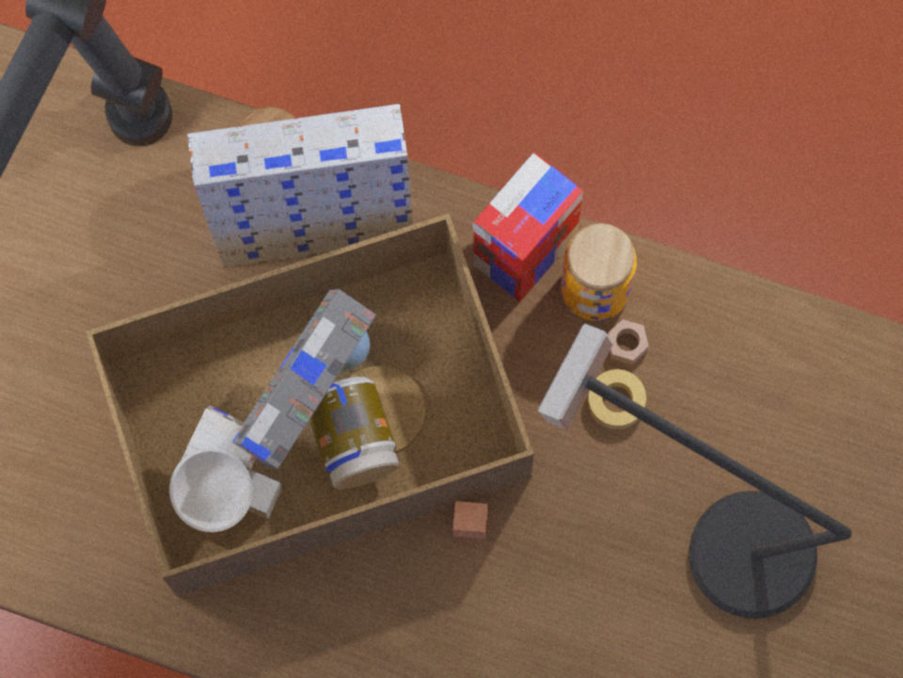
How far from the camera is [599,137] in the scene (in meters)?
3.39

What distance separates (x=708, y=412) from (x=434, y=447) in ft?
0.94

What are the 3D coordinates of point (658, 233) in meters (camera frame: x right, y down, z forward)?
(0.280, -0.143, 3.357)

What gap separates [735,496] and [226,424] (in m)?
0.52

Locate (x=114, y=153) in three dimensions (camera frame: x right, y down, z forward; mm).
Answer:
(-358, -196, 2643)

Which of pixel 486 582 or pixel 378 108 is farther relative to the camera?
pixel 486 582

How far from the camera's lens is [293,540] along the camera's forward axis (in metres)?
2.45

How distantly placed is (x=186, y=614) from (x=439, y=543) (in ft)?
0.87

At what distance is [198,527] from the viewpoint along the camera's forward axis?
2463mm

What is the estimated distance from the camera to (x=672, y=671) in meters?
2.50

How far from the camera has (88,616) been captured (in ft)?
8.27

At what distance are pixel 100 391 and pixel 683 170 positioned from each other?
108.6 cm

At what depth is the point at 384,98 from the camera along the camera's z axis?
11.188 ft

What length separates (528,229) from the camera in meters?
2.46

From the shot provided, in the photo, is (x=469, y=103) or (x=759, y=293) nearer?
(x=759, y=293)

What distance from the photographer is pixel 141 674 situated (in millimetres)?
3216

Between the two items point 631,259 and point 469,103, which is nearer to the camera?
point 631,259
